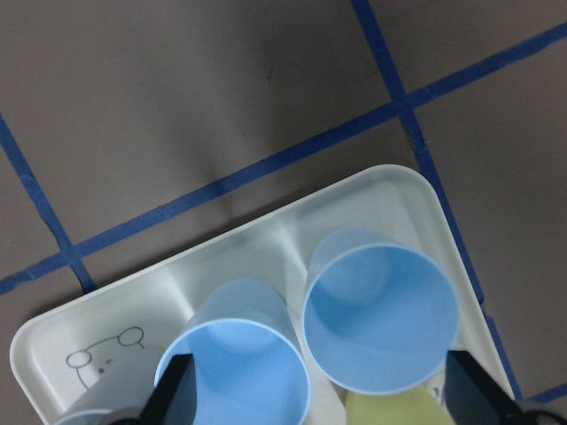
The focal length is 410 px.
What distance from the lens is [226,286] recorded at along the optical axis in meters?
0.268

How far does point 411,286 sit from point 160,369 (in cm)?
14.6

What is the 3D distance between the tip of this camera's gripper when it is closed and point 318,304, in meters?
0.105

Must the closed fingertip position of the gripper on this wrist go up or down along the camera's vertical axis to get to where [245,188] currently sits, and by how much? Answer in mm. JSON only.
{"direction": "up", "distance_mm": 75}

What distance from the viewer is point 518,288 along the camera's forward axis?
11.32 inches

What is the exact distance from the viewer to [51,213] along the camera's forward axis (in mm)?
271

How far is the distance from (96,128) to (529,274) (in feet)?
1.008

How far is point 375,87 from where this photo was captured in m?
0.260

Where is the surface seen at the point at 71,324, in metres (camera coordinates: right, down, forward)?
(-0.147, 0.076, 0.281)

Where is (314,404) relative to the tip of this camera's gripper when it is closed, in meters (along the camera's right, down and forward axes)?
(0.008, 0.078, 0.133)

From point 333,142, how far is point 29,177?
199 mm

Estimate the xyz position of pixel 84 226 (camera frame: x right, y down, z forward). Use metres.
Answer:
(-0.134, 0.008, 0.273)

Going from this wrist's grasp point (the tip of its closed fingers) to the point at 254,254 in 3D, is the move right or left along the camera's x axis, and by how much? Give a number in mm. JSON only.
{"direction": "left", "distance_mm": 33}

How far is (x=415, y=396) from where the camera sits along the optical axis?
261 mm

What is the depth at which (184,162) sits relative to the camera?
0.875 ft

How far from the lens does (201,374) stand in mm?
242

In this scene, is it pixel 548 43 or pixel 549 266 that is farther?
pixel 549 266

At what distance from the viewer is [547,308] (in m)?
0.291

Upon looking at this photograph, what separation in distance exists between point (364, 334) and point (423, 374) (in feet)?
0.154

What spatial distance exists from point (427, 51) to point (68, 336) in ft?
0.997

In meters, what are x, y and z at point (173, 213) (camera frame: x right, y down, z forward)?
(-0.075, 0.000, 0.272)

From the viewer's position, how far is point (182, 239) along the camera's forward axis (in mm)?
275

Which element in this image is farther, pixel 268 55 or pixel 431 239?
pixel 431 239

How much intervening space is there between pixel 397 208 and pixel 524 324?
12.9cm
